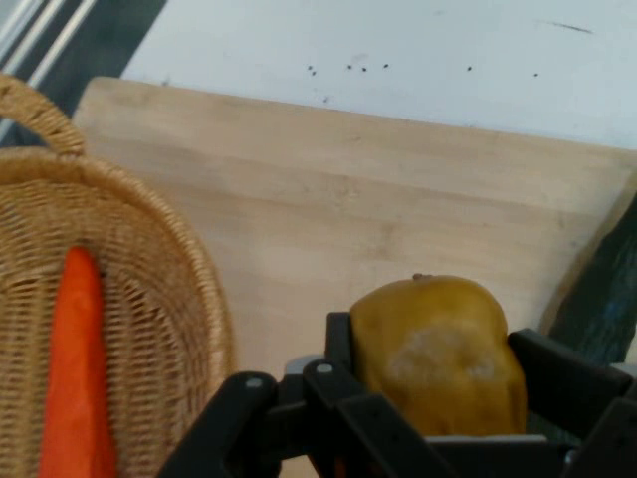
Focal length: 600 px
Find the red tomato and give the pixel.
Can't see any red tomato.

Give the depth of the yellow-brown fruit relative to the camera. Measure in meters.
0.151 m.

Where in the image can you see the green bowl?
Green bowl not found.

